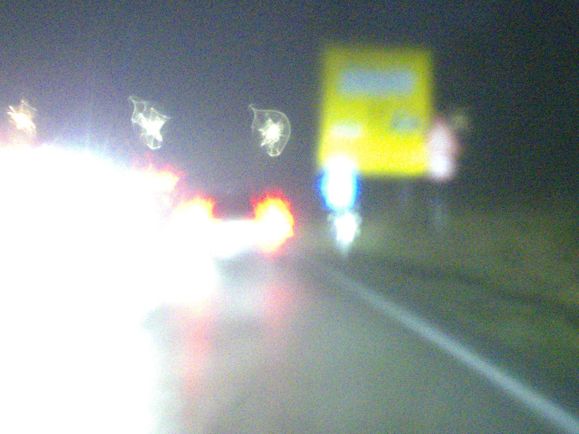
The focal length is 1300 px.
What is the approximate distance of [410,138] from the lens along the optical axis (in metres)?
40.8

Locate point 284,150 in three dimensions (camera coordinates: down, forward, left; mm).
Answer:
(-2058, 40775, 140)

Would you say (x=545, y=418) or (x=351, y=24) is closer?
(x=545, y=418)

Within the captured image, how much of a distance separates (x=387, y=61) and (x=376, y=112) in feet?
5.36

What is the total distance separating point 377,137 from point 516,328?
26.9 m

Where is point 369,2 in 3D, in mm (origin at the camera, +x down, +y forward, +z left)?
(-6637, 40482, -2512)

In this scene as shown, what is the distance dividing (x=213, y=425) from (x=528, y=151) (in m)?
24.2

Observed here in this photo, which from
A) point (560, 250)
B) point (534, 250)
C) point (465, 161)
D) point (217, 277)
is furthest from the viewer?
point (465, 161)

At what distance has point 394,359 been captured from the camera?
40.7 metres

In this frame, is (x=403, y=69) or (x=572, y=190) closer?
(x=572, y=190)

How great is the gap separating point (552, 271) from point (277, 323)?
61.4 ft

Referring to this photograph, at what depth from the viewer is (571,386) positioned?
415 inches

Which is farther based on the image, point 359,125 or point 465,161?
point 359,125

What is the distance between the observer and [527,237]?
90.7ft

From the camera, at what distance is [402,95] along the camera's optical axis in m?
40.8

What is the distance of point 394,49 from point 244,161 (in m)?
5.86

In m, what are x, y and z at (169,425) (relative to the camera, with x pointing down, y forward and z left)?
(1.35, 8.52, 0.79)

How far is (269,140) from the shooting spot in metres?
40.7

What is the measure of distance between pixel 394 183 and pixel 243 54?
244 inches

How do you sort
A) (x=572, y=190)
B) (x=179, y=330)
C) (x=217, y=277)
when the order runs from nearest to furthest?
(x=179, y=330) < (x=217, y=277) < (x=572, y=190)

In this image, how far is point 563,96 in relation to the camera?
3280 centimetres

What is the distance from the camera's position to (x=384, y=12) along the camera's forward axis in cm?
4053

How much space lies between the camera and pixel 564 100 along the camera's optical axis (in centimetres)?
3253
